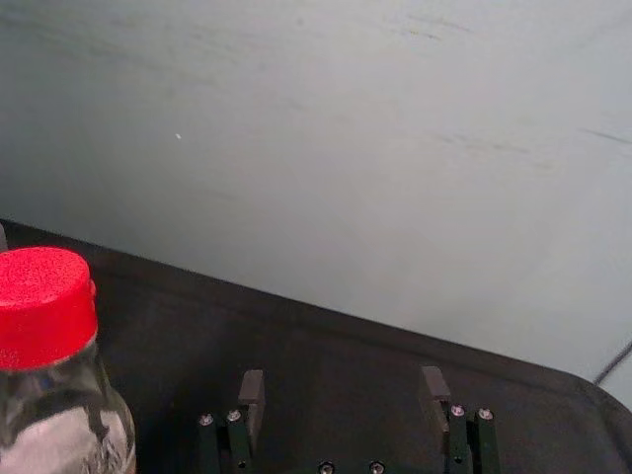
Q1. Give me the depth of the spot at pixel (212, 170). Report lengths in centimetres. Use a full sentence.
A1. From the viewpoint of this photo, the spot at pixel (212, 170) is 66.4 centimetres away.

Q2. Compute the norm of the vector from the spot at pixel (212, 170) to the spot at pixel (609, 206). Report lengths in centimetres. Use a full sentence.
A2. As the crow flies, the spot at pixel (212, 170) to the spot at pixel (609, 206) is 62.7 centimetres.

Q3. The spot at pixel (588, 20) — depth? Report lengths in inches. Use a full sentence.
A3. From the viewpoint of this photo, the spot at pixel (588, 20) is 19.0 inches away.

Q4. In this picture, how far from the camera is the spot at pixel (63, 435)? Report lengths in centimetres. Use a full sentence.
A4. In this image, the depth of the spot at pixel (63, 435) is roughly 12.2 centimetres.

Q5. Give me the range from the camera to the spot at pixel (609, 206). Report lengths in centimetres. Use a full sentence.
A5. In this image, the depth of the spot at pixel (609, 206) is roughly 57.8 centimetres.

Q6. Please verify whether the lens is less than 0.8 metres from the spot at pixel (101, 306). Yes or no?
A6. yes

